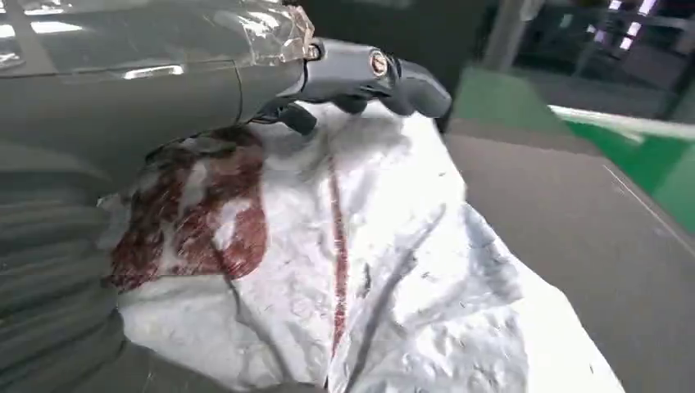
Compute the depth of point (437, 38) in camera coordinates.
262 mm
